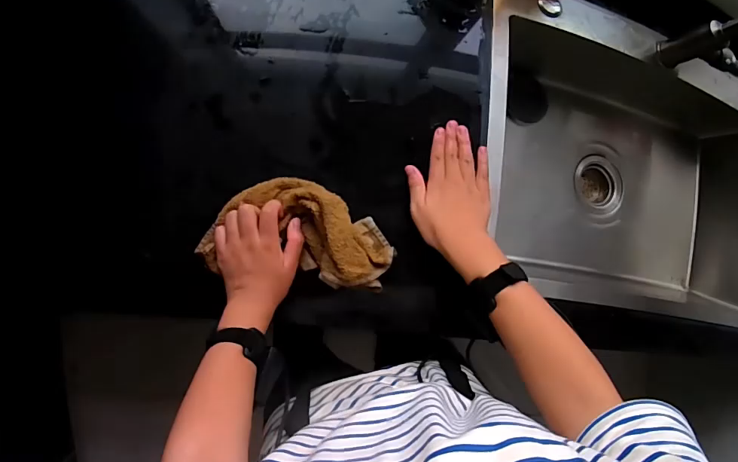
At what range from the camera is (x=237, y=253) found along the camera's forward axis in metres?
0.500

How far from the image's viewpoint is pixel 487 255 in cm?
46.7

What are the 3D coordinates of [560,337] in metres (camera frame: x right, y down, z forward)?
(0.179, 0.092, 0.398)

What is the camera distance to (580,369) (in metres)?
0.371

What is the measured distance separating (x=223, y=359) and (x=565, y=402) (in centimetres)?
31.8

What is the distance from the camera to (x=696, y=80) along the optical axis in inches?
23.87

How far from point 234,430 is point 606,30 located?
0.709 m

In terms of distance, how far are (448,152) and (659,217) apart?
0.634 m

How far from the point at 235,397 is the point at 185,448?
0.076 meters

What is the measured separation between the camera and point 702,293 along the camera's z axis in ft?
2.456

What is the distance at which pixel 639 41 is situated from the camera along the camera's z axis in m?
0.588

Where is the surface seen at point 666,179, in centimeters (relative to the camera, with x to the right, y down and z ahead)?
(66.7, -15.5, 89.6)

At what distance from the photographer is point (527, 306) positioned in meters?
0.425

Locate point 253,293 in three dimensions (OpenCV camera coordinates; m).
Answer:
(-0.125, 0.066, 0.492)

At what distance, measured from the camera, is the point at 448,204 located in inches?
20.32

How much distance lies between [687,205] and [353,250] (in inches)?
30.04

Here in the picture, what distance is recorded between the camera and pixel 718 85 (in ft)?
1.968
